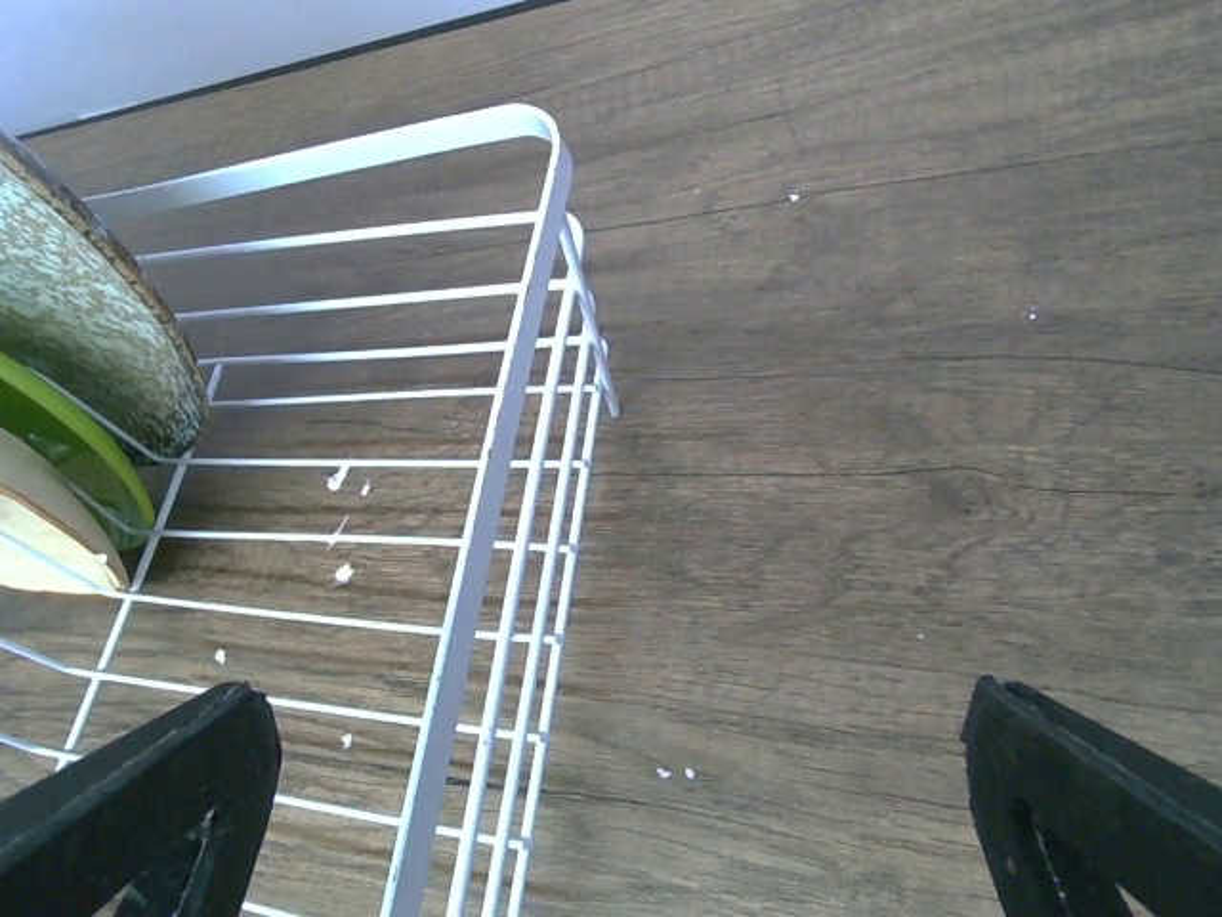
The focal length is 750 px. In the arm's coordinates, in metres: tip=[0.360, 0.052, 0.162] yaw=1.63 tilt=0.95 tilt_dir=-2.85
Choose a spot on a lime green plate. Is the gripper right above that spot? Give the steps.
Lime green plate: pixel (35, 411)
Going straight down, the gripper lands at: (769, 795)
Offset right in the picture: about -0.239 m
Offset up in the picture: about 0.122 m
Picture right, in the arm's axes = (cos(yaw), sin(yaw)) = (cos(1.63), sin(1.63)) = (-0.059, 0.998)
Picture up, in the arm's axes = (-sin(yaw), cos(yaw)) = (-0.998, -0.059)
Move = offset right * picture right + offset up * picture up = -0.239 * (-0.059, 0.998) + 0.122 * (-0.998, -0.059) = (-0.108, -0.246) m
New position = tip + move = (0.360, 0.052) + (-0.108, -0.246) = (0.252, -0.194) m
Distance to move = sqrt((-0.108)^2 + (-0.246)^2) = 0.269 m
Lined up (within 0.02 m)? 0.269 >= 0.02, so no
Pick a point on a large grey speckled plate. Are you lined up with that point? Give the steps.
Large grey speckled plate: pixel (86, 323)
Going straight down, the gripper lands at: (769, 795)
Offset right in the picture: about -0.223 m
Offset up in the picture: about 0.154 m
Picture right, in the arm's axes = (cos(yaw), sin(yaw)) = (cos(1.63), sin(1.63)) = (-0.059, 0.998)
Picture up, in the arm's axes = (-sin(yaw), cos(yaw)) = (-0.998, -0.059)
Move = offset right * picture right + offset up * picture up = -0.223 * (-0.059, 0.998) + 0.154 * (-0.998, -0.059) = (-0.141, -0.232) m
New position = tip + move = (0.360, 0.052) + (-0.141, -0.232) = (0.219, -0.180) m
Distance to move = sqrt((-0.141)^2 + (-0.232)^2) = 0.271 m
Lined up (within 0.02 m)? 0.271 >= 0.02, so no
